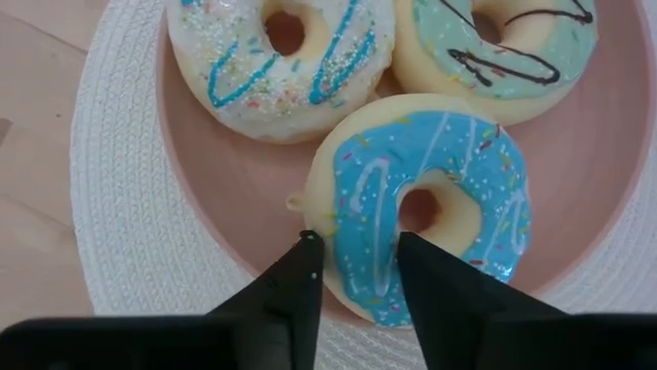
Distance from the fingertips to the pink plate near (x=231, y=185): 2.2 inches.
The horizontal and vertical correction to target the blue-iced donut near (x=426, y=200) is 1.1 inches right and 0.2 inches up.
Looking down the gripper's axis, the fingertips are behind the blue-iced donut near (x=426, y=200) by 0.9 inches.
